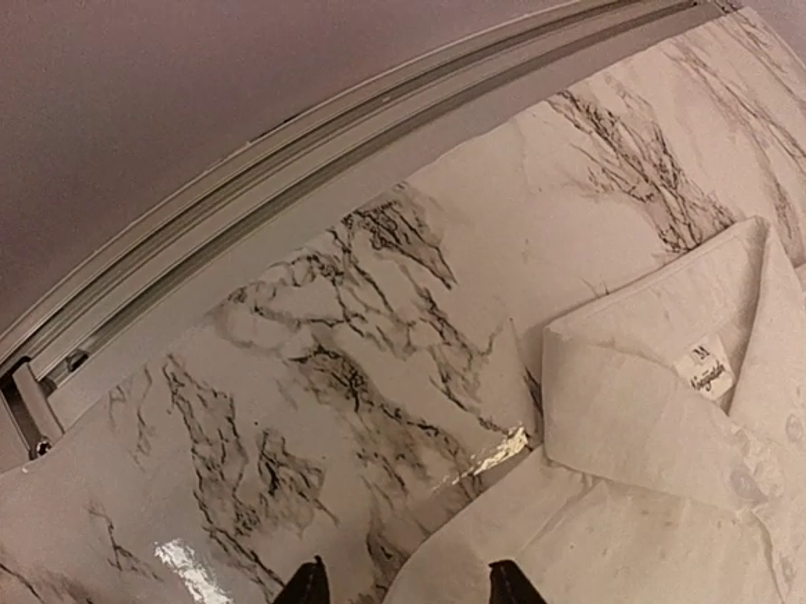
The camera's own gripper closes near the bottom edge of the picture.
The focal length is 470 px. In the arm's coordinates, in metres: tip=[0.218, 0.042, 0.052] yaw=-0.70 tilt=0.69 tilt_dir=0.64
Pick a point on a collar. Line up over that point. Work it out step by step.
Collar: at (626, 422)
Going straight down, the gripper lands at: (381, 543)
Error right in the picture ~ 0.088 m
Error up in the picture ~ 0.036 m
Picture right, in the arm's axes = (cos(yaw), sin(yaw)) = (cos(-0.70), sin(-0.70)) = (0.765, -0.644)
Picture up, in the arm's axes = (-sin(yaw), cos(yaw)) = (0.644, 0.765)
Move = error right * picture right + error up * picture up = 0.088 * (0.765, -0.644) + 0.036 * (0.644, 0.765) = (0.091, -0.029) m
Target = tip + move = (0.218, 0.042) + (0.091, -0.029) = (0.309, 0.013) m
Length of the move = sqrt(0.091**2 + (-0.029)**2) = 0.096 m
Lined up before the move (within 0.02 m)? 0.096 >= 0.02, so no
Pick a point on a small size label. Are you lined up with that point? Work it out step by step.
Small size label: at (704, 366)
Going straight down, the gripper lands at: (381, 543)
Error right in the picture ~ 0.138 m
Error up in the picture ~ 0.058 m
Picture right, in the arm's axes = (cos(yaw), sin(yaw)) = (cos(-0.70), sin(-0.70)) = (0.765, -0.644)
Picture up, in the arm's axes = (-sin(yaw), cos(yaw)) = (0.644, 0.765)
Move = error right * picture right + error up * picture up = 0.138 * (0.765, -0.644) + 0.058 * (0.644, 0.765) = (0.143, -0.045) m
Target = tip + move = (0.218, 0.042) + (0.143, -0.045) = (0.361, -0.003) m
Length of the move = sqrt(0.143**2 + (-0.045)**2) = 0.150 m
Lined up (within 0.02 m)? 0.150 >= 0.02, so no
